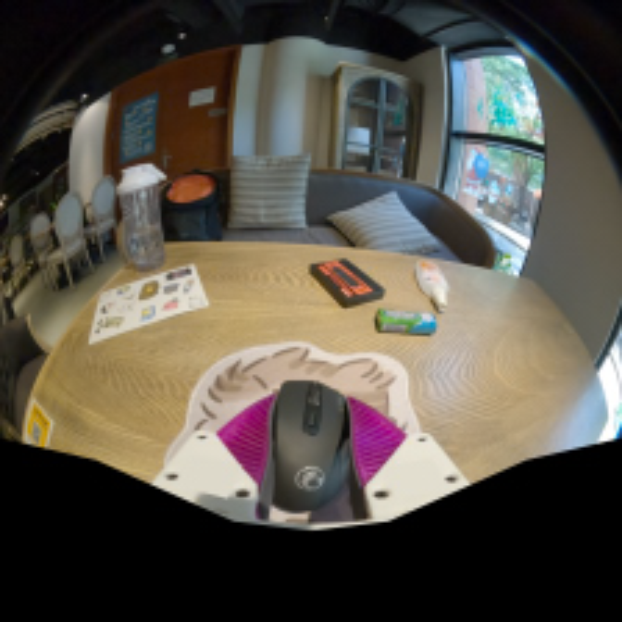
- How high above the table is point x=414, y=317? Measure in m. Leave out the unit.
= 0.021
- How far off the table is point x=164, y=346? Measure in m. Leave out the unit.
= 0.000
